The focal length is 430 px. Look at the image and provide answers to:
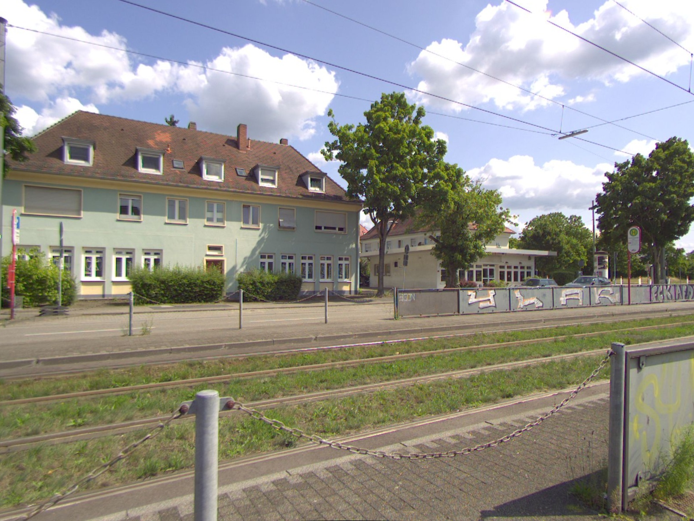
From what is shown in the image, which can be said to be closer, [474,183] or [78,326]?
[78,326]

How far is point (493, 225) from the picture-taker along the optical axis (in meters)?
31.4

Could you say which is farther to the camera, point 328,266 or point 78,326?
point 328,266

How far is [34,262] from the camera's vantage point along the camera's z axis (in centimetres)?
1847

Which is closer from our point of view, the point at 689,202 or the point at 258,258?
the point at 258,258

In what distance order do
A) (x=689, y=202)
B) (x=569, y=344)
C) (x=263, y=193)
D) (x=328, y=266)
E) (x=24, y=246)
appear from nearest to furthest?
1. (x=569, y=344)
2. (x=24, y=246)
3. (x=263, y=193)
4. (x=328, y=266)
5. (x=689, y=202)

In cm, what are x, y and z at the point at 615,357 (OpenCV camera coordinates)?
(480, 166, 756)

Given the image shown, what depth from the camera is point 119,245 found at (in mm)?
23272

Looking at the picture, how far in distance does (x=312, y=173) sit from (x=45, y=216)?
1568 centimetres

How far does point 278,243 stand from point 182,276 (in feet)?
25.1

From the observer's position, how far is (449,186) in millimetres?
27667

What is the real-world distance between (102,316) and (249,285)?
798 cm

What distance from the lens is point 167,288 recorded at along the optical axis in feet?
68.7

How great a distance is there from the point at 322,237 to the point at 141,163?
459 inches

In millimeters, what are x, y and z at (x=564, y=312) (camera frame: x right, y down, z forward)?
(7417, 1705, 14463)

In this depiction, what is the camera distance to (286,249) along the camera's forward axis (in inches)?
1099

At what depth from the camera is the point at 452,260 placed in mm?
30665

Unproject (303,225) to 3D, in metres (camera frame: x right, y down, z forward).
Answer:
(-2.87, -2.24, 28.54)

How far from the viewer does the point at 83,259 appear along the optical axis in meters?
22.6

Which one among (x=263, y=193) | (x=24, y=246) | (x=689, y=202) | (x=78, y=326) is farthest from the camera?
(x=689, y=202)

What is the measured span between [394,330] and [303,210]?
62.4 ft

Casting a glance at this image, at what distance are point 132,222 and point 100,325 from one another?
38.9 feet

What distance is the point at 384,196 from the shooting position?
23245 millimetres
